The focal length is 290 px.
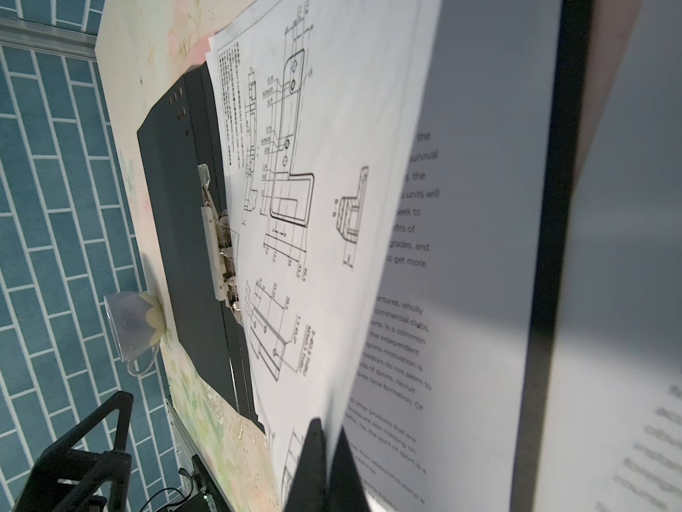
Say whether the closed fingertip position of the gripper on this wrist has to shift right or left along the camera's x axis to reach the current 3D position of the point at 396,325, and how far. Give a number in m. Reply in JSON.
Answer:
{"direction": "right", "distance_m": 0.033}

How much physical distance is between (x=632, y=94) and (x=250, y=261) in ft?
0.625

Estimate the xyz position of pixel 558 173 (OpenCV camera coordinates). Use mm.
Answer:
(61, -22, 86)

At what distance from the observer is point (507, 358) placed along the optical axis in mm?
103

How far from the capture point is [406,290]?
0.126 m

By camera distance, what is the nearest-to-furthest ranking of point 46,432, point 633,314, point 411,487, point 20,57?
point 633,314
point 411,487
point 20,57
point 46,432

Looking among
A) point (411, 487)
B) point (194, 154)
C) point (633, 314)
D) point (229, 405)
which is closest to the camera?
point (633, 314)

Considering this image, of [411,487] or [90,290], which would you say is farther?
[90,290]

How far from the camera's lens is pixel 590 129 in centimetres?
8.1

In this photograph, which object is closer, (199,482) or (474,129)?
(474,129)

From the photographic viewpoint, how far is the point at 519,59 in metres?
0.087

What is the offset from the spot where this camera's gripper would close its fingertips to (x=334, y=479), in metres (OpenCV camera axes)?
(0.006, -0.005, -0.026)

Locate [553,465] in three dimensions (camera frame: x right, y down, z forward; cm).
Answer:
(7.2, 6.6, 10.0)

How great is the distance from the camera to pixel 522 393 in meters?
0.102

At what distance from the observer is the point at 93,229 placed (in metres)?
0.562

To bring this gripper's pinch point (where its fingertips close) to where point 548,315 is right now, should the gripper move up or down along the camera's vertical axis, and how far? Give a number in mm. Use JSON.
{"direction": "up", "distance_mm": 37}

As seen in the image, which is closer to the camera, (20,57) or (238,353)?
(238,353)

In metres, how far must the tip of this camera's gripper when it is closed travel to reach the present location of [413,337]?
0.057

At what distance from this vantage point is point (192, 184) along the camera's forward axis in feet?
0.880

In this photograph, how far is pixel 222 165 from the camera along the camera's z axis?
0.220m

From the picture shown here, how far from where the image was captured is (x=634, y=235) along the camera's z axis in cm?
7.9

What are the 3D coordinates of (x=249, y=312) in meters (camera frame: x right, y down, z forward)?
(-0.069, 0.040, 0.208)

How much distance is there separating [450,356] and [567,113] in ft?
0.273

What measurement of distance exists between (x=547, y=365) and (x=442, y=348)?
3.5 centimetres

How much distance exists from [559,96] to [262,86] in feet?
0.480

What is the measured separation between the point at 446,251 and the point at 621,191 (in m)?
0.047

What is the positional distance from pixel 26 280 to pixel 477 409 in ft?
2.464
